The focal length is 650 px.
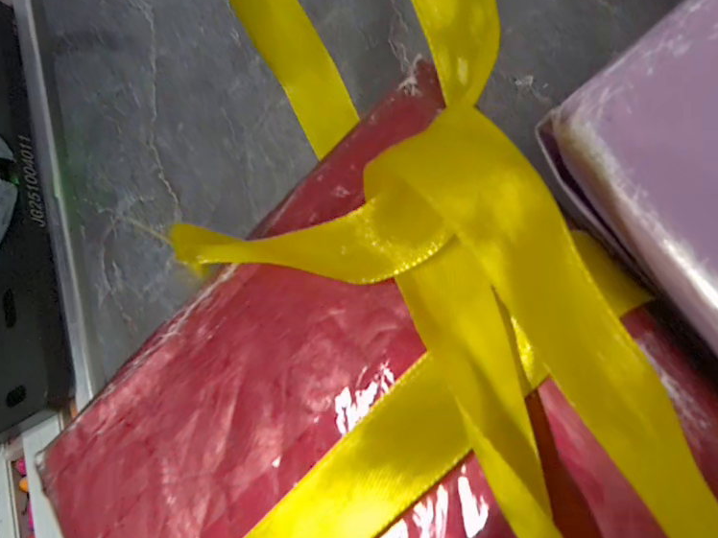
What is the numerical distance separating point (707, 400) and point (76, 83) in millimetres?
301

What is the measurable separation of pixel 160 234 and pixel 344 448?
0.17 m

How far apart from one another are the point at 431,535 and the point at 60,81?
28.3cm

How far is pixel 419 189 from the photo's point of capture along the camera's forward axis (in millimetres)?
124

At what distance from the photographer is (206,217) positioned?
0.875ft

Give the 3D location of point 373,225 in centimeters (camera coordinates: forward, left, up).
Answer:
(13.5, -0.4, 0.9)

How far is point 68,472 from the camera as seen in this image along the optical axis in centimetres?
16.6

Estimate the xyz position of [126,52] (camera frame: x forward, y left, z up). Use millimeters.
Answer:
(306, 100, 90)

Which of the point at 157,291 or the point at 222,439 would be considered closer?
the point at 222,439

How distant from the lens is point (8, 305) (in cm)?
29.6

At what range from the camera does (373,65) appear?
0.789ft

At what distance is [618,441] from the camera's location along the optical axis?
0.10 meters

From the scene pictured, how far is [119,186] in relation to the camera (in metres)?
0.29

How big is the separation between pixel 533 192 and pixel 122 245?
0.690 feet

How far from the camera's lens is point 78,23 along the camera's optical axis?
12.80 inches

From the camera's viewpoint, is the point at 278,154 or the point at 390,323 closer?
the point at 390,323

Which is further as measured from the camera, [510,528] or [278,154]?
[278,154]
